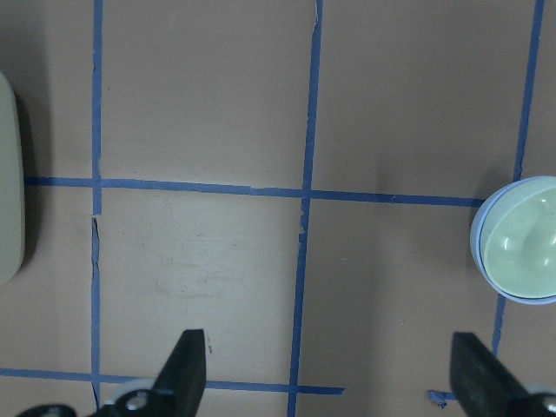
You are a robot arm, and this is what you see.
The 3D distance between the point at (330, 62) and the point at (36, 129) comes to 13 in.
Judging by eye, the point at (265, 76) is 18 in from the camera.
The camera sees the point at (330, 62) at a depth of 18 in.
